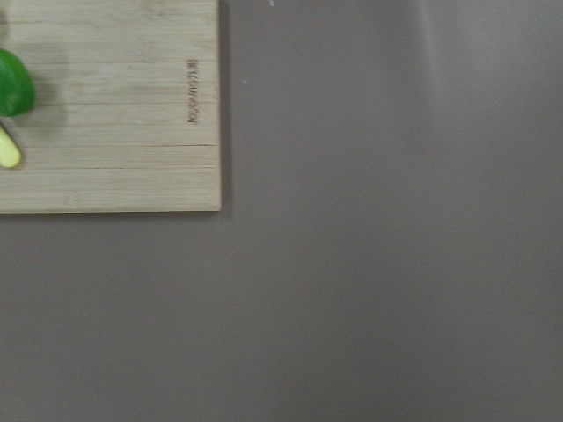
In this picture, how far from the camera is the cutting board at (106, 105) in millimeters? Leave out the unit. 415
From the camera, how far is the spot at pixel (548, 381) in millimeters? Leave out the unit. 386
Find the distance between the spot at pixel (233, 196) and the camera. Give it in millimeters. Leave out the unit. 416
